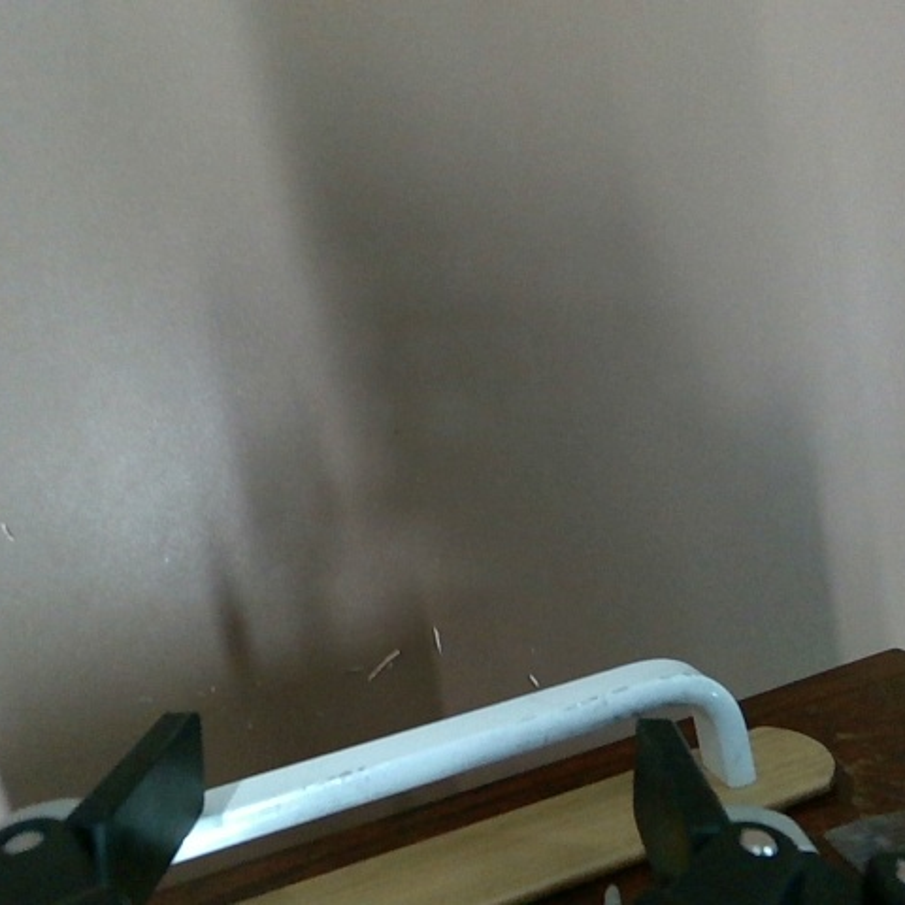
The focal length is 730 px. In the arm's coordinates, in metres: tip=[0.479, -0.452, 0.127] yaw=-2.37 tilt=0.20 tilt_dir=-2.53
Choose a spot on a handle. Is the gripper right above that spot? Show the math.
Handle: pixel (481, 738)
Going straight down, the gripper lands at: (421, 737)
Error right in the picture ≈ 0.011 m
Error up in the picture ≈ 0.006 m
Picture right, in the arm's axes = (cos(yaw), sin(yaw)) = (cos(-2.37), sin(-2.37)) = (-0.717, -0.697)
Picture up, in the arm's axes = (-sin(yaw), cos(yaw)) = (0.697, -0.717)
Move = error right · picture right + error up · picture up = 0.011 · (-0.717, -0.697) + 0.006 · (0.697, -0.717) = (-0.004, -0.012) m
Target = tip + move = (0.479, -0.452) + (-0.004, -0.012) = (0.475, -0.464) m
Distance to move = √((-0.004)² + (-0.012)²) = 0.013 m
Lined up (within 0.02 m)? 0.013 < 0.02, so yes
